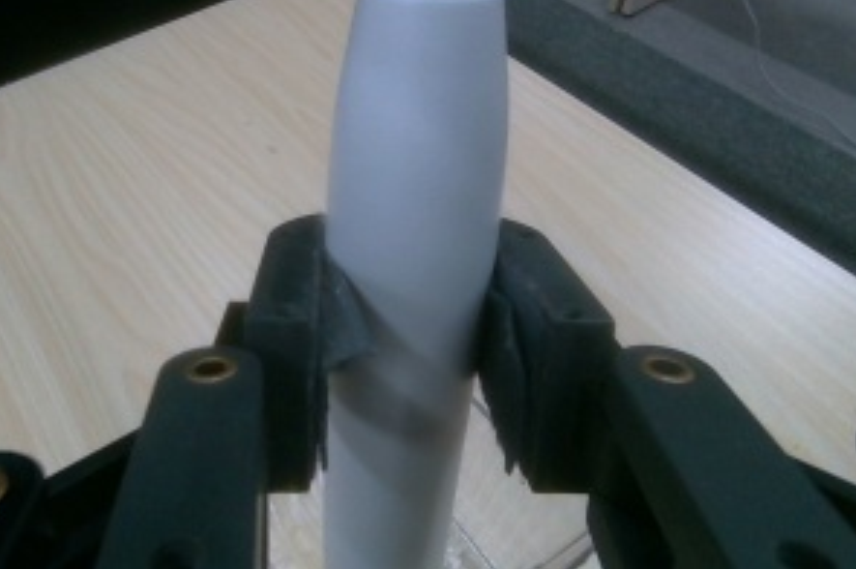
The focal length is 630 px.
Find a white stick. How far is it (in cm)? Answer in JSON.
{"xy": [422, 123], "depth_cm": 7.6}
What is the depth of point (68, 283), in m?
0.36
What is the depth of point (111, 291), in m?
0.36
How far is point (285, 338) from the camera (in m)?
0.07
